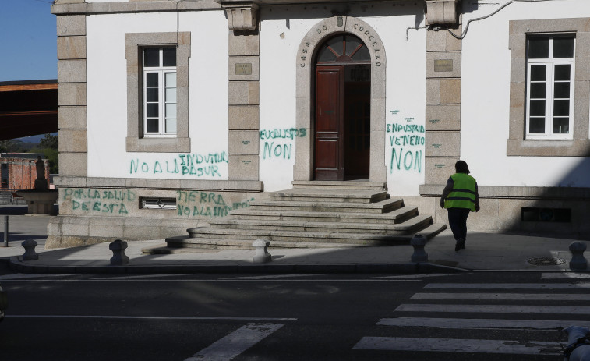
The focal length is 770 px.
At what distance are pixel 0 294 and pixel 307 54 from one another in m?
10.9

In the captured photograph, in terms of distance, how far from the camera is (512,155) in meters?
16.2

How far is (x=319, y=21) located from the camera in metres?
17.4

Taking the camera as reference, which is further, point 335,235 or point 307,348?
point 335,235

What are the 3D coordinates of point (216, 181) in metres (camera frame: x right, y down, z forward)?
(-1.83, 0.02, 17.98)

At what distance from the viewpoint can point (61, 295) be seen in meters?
10.9

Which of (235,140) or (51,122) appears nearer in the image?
(235,140)

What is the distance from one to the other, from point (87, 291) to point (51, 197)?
84.2 ft

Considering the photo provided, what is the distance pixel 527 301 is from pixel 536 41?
8.64 metres

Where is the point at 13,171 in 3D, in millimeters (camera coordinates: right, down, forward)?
(-18120, -552, 49812)

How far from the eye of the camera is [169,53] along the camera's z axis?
18578 mm

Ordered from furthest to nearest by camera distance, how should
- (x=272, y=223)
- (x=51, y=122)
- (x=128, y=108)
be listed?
(x=51, y=122) > (x=128, y=108) > (x=272, y=223)

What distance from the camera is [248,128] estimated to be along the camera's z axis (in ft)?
58.4

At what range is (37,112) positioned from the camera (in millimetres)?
30984

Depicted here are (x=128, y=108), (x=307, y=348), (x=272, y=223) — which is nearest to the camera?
(x=307, y=348)

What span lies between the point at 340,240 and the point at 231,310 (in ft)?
20.1

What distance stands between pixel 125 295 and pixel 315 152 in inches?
321

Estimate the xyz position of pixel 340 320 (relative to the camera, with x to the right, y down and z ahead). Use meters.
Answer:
(0.49, 1.50, 8.32)

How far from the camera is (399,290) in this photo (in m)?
10.3

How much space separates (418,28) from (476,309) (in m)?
9.35

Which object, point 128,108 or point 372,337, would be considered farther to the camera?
point 128,108

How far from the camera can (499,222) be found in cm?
1630

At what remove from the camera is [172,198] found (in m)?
18.5
